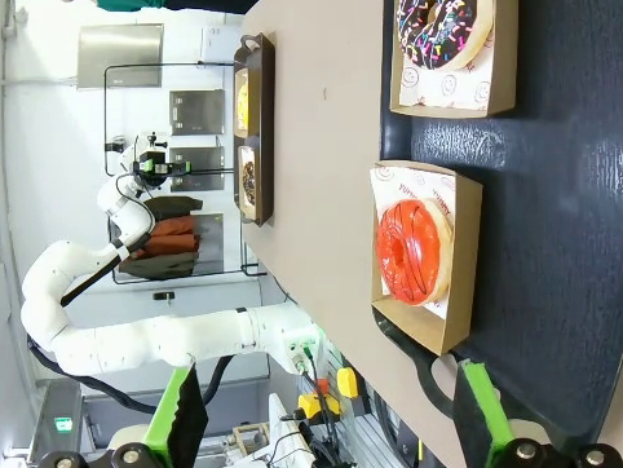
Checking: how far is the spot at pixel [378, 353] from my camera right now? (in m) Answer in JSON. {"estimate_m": 0.542}
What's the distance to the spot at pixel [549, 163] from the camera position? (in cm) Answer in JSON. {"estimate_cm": 27.7}
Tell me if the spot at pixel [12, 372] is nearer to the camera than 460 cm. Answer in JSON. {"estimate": true}
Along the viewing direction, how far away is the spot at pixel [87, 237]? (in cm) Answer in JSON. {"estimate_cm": 387.8}
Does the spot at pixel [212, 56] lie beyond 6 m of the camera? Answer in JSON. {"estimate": false}
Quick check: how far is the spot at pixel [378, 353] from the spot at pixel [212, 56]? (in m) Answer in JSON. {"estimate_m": 3.895}
